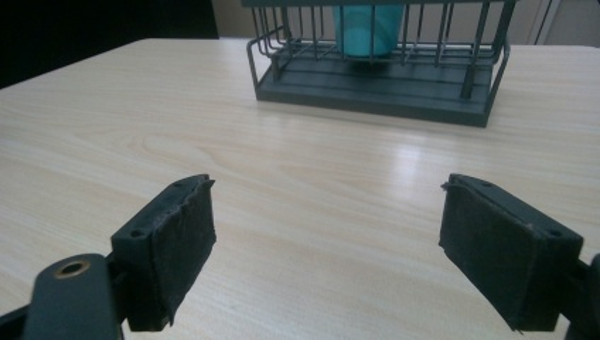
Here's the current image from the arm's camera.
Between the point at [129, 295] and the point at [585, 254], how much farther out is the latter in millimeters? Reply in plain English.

The depth of the point at [585, 254] exceeds that of the point at [129, 295] by 89 millimeters.

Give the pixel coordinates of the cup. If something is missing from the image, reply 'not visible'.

[364, 27]

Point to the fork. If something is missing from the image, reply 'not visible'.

not visible

